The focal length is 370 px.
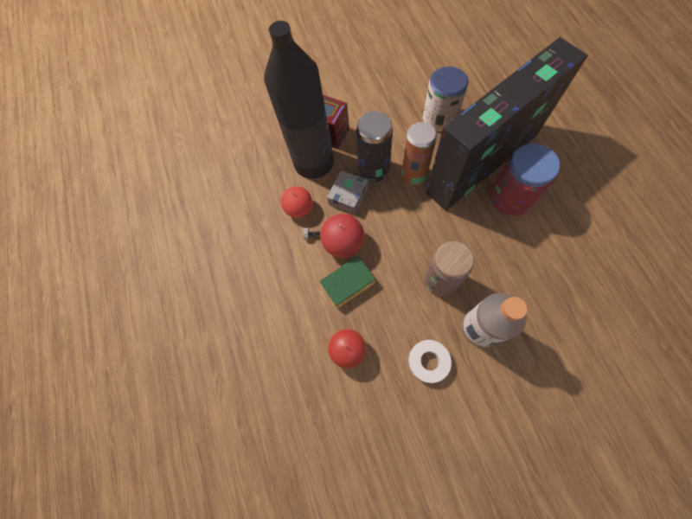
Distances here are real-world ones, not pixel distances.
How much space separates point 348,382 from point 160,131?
70.3cm

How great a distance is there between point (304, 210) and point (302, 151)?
11.0 centimetres

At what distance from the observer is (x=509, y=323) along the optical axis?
51.4 cm

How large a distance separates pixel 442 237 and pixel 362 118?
27.0 cm

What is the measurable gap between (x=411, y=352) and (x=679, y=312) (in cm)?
47.3

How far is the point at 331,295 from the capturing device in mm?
666

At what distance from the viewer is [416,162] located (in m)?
0.68

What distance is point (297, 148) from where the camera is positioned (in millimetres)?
687

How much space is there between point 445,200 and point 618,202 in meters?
0.34

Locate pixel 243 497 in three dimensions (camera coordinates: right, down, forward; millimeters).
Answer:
(-164, 382, 590)

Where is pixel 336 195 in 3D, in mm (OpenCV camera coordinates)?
(-20, -126, 728)

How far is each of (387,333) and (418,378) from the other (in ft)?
0.30

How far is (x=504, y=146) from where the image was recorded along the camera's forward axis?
2.188 feet

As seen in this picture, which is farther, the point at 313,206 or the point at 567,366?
the point at 313,206

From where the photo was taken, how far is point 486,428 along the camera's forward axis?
60.0 centimetres

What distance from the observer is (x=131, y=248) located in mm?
756

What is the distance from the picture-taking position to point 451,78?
710 millimetres

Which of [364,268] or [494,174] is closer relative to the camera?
[364,268]

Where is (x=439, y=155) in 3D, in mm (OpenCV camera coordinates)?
(159, -176, 622)

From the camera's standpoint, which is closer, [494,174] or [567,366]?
[567,366]

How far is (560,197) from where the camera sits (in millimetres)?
729
